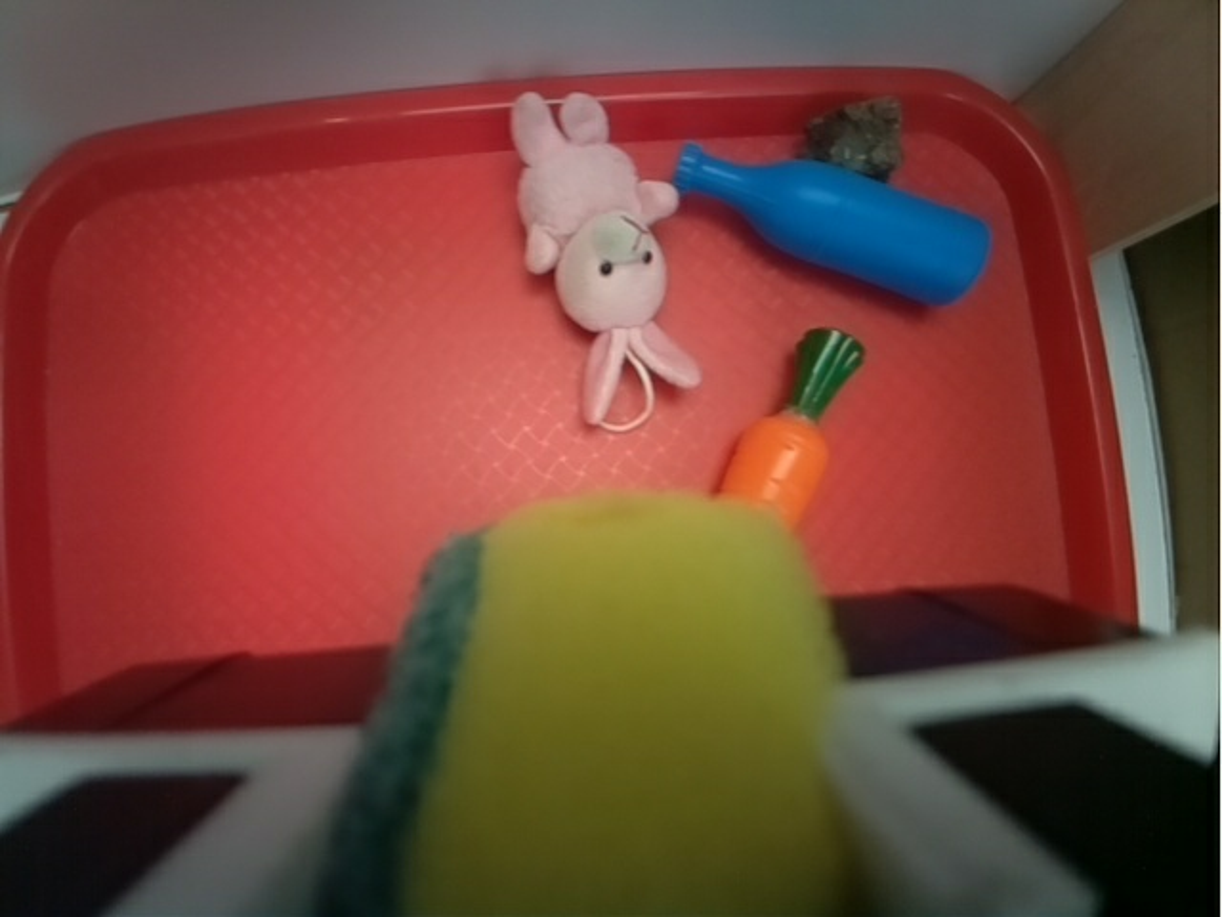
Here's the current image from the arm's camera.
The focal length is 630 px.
Question: Suppose the camera were aimed squarely at the orange toy carrot. Which way, right or left, should it pan to center the pink plush mouse?
Answer: left

Question: If the robot finishes with the blue toy bottle at (867, 230) and moves on to the pink plush mouse, is its sideways motion in the image to the right or left?
Answer: left

